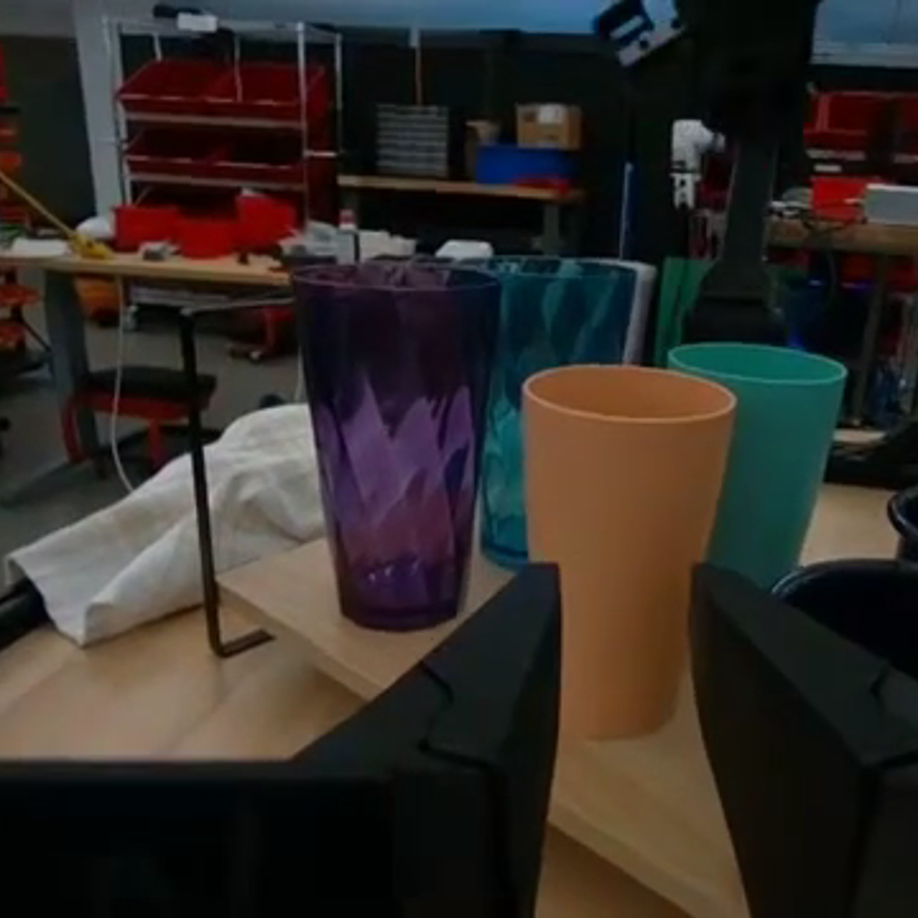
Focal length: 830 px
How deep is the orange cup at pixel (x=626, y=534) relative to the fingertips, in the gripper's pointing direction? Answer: 15.8 centimeters
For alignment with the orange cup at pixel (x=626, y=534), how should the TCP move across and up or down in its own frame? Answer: right by 1.0 centimeters, down by 6.1 centimeters
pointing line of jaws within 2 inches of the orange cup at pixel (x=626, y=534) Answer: no
